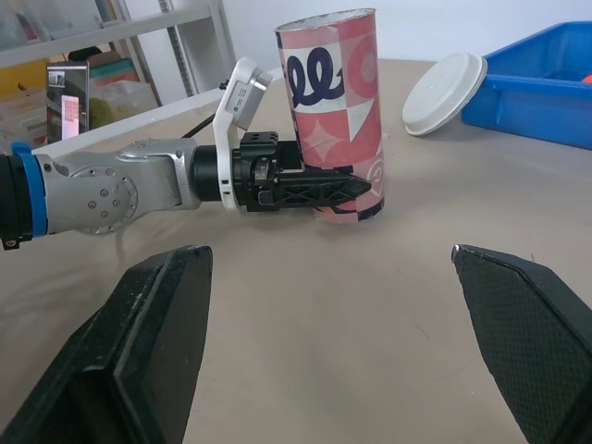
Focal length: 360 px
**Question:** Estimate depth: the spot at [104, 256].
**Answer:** 0.318 meters.

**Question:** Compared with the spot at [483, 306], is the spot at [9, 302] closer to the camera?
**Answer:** Nope.

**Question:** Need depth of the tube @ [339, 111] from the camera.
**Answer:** 0.251 meters.

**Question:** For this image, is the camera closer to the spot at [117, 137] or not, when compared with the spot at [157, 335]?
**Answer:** Nope.

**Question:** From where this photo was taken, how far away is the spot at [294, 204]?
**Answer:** 0.282 meters.

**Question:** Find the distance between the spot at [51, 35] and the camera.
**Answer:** 1.073 meters.

